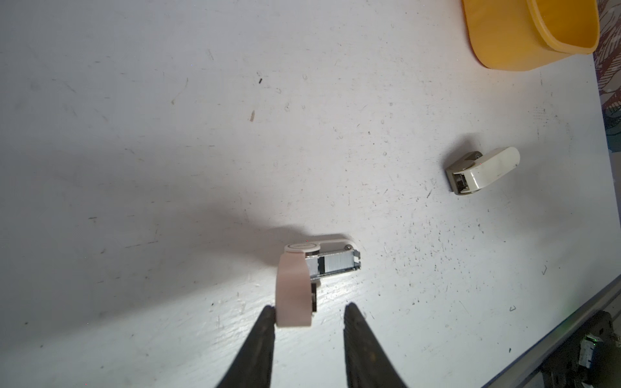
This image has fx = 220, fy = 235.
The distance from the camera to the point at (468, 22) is 26.3 cm.
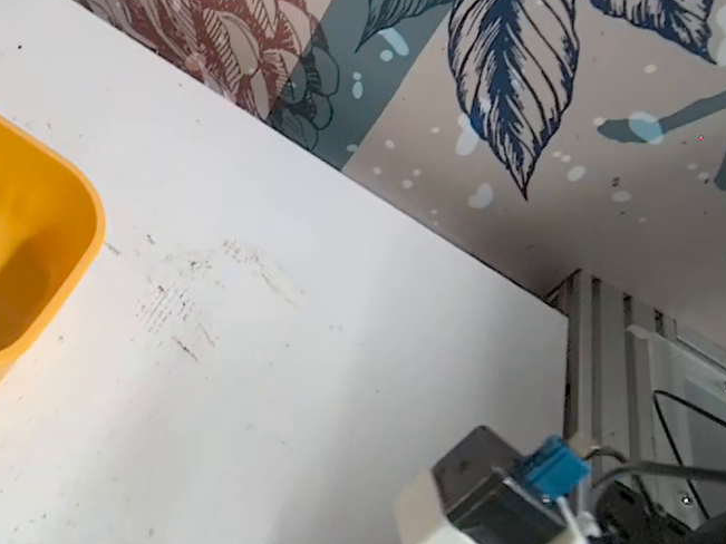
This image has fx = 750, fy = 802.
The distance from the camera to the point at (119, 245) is 49.4 cm.
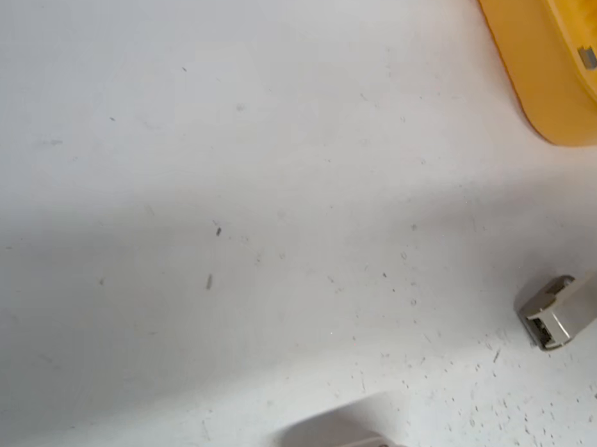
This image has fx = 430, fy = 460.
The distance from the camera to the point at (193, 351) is 22.5 cm.
